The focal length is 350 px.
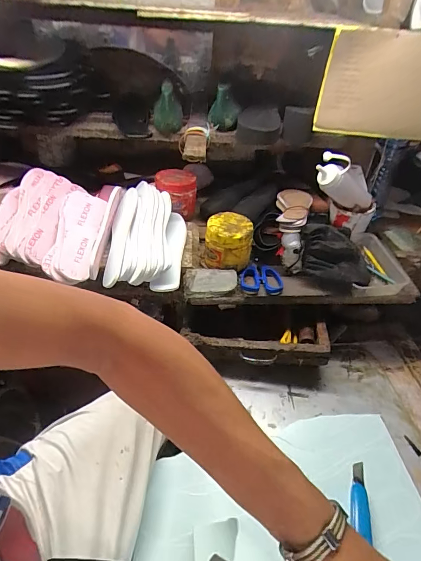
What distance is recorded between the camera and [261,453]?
0.292 m

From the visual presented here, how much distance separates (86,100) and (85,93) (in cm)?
1.5

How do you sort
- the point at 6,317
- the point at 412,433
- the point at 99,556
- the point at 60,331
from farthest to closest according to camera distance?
the point at 412,433 > the point at 99,556 > the point at 60,331 > the point at 6,317

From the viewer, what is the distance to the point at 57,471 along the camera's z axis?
529 mm

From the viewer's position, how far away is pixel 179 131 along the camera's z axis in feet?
2.608

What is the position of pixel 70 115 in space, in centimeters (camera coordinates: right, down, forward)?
(-30.7, -36.3, 77.5)

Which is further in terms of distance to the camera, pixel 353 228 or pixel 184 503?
pixel 353 228

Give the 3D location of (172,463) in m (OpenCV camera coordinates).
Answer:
(-0.068, 0.326, 0.628)

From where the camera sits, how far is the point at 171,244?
715 mm

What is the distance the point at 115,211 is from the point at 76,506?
20.75 inches

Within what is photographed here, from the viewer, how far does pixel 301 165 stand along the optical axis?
3.845ft

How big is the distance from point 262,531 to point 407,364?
0.499m

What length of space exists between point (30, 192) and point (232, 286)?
18.73 inches

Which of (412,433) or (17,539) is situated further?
(412,433)

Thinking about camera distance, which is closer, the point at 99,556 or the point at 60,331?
the point at 60,331

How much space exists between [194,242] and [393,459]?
0.558m

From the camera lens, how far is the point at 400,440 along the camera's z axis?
0.652m

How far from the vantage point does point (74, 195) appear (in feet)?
2.551

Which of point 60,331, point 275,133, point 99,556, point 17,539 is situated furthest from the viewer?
point 275,133

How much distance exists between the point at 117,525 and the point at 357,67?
85.7 cm

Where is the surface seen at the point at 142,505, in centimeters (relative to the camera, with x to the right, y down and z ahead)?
(-11.1, 36.6, 57.4)

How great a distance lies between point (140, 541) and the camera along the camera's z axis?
54.8cm

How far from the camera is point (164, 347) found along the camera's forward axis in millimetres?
314
